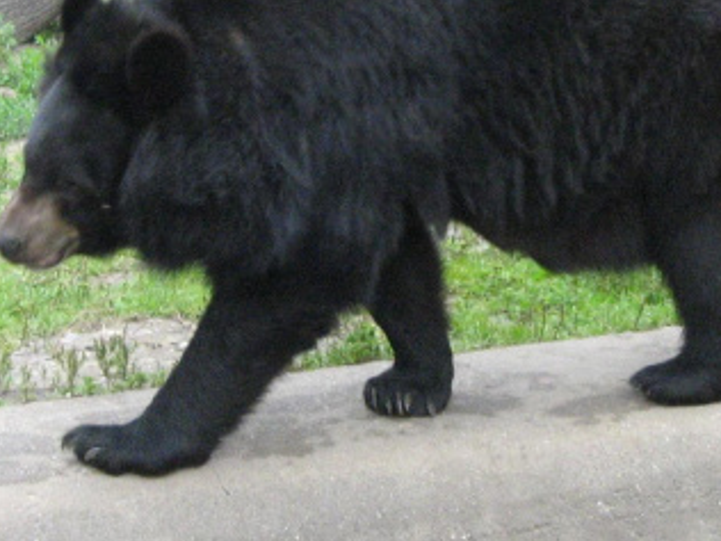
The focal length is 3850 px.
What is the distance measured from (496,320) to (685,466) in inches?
101

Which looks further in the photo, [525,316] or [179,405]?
[525,316]

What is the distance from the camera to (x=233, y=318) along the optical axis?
6.70 metres

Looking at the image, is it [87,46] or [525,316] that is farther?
[525,316]

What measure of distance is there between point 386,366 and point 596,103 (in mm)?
1210

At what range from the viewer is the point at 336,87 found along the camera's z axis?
6.78m

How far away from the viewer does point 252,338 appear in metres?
6.66

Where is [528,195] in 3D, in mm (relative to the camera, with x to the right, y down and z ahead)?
(318, -143, 7297)

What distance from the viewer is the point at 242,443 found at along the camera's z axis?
22.8 ft

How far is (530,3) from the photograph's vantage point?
7.10m

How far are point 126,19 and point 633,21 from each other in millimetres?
1022

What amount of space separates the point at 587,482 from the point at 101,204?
98 cm

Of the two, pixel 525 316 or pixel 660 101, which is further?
pixel 525 316

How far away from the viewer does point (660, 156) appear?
7.18 meters

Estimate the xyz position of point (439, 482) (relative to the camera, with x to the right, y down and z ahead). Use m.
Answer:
(0.14, 0.37, 6.70)

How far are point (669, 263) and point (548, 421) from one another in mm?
399

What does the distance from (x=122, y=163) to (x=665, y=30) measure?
1104 mm

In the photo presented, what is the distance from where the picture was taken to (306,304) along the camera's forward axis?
6719 mm

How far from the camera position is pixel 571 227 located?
7458mm

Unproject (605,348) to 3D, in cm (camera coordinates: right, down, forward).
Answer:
(51, 16, 809)

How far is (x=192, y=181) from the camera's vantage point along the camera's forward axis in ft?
21.6
